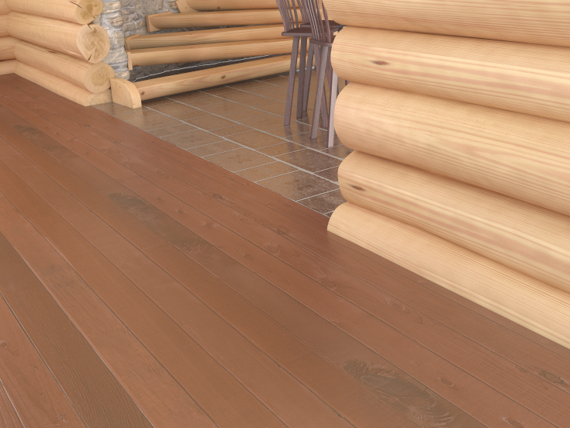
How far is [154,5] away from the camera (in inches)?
357

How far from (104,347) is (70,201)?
2.00m

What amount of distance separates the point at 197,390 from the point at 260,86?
5905mm

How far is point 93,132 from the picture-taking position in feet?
21.4

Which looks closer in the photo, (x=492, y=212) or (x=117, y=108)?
(x=492, y=212)

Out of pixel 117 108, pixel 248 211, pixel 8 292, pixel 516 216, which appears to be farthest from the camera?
pixel 117 108

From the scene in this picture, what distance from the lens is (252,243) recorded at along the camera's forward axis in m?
4.01

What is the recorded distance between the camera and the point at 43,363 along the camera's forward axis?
295 centimetres

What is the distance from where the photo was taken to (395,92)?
3.60 meters

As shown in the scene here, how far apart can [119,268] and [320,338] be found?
132 centimetres

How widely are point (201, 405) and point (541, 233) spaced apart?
5.28 ft

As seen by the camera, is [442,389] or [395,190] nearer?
[442,389]

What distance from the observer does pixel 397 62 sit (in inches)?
135

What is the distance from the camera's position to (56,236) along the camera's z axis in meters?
4.24

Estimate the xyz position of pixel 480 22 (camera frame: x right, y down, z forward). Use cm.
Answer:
(84, -82, 296)

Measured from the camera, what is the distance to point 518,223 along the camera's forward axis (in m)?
3.09

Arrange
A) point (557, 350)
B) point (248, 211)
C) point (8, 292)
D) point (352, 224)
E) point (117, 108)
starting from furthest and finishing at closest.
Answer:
1. point (117, 108)
2. point (248, 211)
3. point (352, 224)
4. point (8, 292)
5. point (557, 350)

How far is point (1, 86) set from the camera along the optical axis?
9026 millimetres

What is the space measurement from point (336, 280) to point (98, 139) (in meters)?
3.57

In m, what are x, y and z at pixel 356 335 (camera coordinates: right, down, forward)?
(0.31, 0.53, 3.05)

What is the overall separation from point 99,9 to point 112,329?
5.17m

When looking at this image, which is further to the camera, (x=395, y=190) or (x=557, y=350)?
(x=395, y=190)

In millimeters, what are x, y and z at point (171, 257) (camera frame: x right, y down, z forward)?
(-644, 247, 3875)
